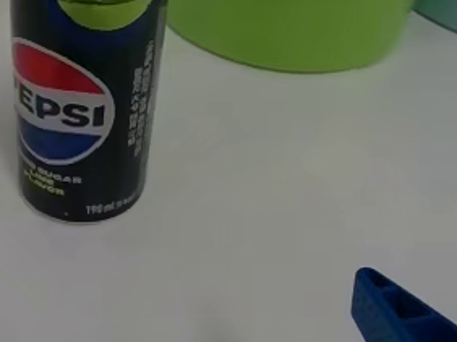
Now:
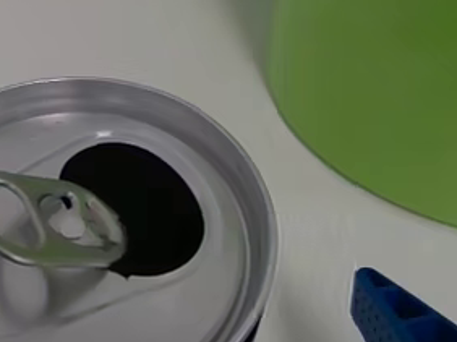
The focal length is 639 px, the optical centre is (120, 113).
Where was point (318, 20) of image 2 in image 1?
out of view
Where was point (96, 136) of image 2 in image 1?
out of view
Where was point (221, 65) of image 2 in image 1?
hidden
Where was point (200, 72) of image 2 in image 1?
hidden
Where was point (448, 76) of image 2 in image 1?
out of view
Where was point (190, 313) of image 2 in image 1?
out of view
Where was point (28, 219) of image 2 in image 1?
out of view
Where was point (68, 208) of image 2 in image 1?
out of view
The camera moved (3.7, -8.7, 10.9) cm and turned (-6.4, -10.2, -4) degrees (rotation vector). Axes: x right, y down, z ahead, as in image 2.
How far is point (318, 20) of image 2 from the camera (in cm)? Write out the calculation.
Same point in image 1: out of view, so can't triangulate
Depth ~ 20.0 cm
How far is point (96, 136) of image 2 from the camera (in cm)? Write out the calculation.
Same point in image 1: out of view, so can't triangulate
Depth ~ 9.3 cm
